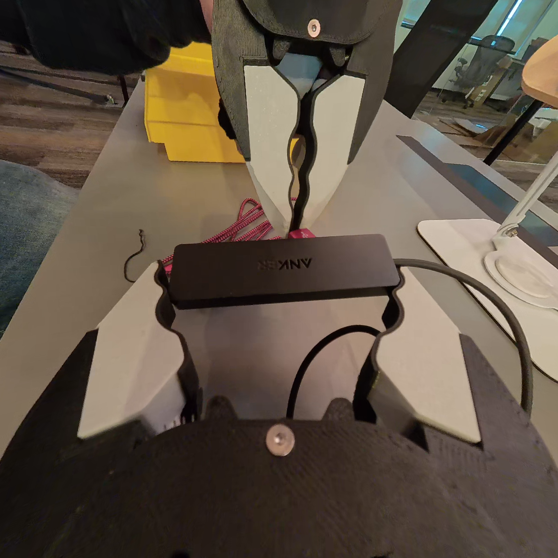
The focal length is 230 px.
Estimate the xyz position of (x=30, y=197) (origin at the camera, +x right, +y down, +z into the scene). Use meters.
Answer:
(-0.301, -0.099, 0.283)

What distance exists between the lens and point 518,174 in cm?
259.5

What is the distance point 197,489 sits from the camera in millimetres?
43

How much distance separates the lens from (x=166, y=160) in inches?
12.77

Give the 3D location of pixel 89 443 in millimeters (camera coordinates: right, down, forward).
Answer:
(-42, 37, 52)

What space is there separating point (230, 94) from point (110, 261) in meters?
0.173

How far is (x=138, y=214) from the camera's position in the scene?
0.249m

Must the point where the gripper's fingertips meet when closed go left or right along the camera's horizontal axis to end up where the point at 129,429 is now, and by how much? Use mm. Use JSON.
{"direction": "left", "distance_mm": 35}

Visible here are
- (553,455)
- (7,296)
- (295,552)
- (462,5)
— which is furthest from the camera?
(462,5)

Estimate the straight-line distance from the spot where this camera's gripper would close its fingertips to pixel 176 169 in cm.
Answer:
25.0

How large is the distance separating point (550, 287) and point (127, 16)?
0.474 m

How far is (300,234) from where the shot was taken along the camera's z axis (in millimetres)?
147

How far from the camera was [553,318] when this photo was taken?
0.818 ft

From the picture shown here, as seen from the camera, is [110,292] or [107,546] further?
[110,292]

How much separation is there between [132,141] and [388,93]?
1271mm

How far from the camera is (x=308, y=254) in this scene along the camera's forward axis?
0.116 metres

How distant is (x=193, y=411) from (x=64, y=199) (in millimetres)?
337

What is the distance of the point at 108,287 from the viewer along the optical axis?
0.191 m

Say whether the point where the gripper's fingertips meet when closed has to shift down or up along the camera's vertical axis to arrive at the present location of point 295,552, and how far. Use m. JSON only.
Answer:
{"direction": "down", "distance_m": 0.057}

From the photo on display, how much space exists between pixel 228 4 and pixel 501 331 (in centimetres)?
32.3

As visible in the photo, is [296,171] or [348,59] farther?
[296,171]

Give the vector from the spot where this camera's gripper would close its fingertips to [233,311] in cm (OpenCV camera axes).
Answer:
(-3.9, 4.2, 4.4)

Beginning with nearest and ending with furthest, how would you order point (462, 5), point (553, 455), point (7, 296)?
point (553, 455), point (7, 296), point (462, 5)

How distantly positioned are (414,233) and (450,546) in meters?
0.336

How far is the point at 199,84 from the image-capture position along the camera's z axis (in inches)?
10.06

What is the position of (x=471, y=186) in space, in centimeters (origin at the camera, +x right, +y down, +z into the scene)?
(36.8, -17.7, 44.8)

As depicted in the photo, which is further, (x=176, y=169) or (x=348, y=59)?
(x=176, y=169)
